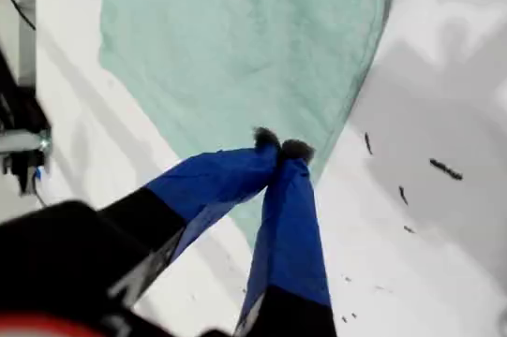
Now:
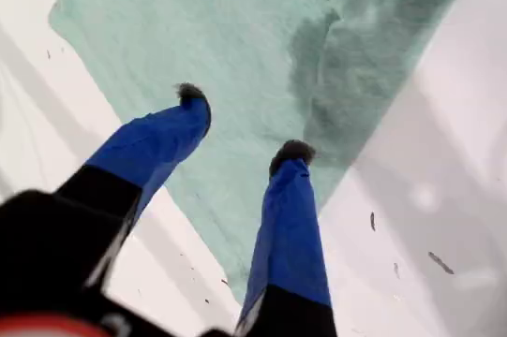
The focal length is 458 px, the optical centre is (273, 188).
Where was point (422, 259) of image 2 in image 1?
[426, 172]
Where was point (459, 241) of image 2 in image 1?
[457, 129]
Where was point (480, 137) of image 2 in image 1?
out of view
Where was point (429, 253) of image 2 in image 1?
[431, 161]
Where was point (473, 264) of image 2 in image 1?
[482, 157]
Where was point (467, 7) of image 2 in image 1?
out of view
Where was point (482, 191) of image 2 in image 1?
[466, 50]
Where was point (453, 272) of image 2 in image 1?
[460, 177]
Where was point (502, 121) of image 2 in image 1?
out of view
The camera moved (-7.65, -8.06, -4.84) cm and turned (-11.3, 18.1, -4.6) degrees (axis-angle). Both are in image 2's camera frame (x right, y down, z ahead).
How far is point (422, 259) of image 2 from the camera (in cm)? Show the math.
Same point in image 1: (426, 172)
Lens distortion: small
Corrected for the turn = (426, 172) rotated by (11.3, -18.1, 4.6) degrees = (282, 89)
Parallax in y = 89 - 259 = -170 px
Pixels from centre = 89 - 188 = -99 px
Depth = (focal length * move down - pixels from centre * move ahead) / parallax = (458 * (-8.06) - (-99) * (-4.84)) / (-170) = (-3691.48 - 479.16) / (-170) = -4170.64 / (-170) = 24.5 cm
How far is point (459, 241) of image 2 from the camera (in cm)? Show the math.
Same point in image 1: (457, 129)
Lens distortion: small
Corrected for the turn = (457, 129) rotated by (11.3, -18.1, 4.6) degrees = (315, 50)
Parallax in y = 50 - 241 = -191 px
Pixels from centre = 50 - 188 = -138 px
Depth = (focal length * move down - pixels from centre * move ahead) / parallax = (458 * (-8.06) - (-138) * (-4.84)) / (-191) = (-3691.48 - 667.92) / (-191) = -4359.4 / (-191) = 22.8 cm
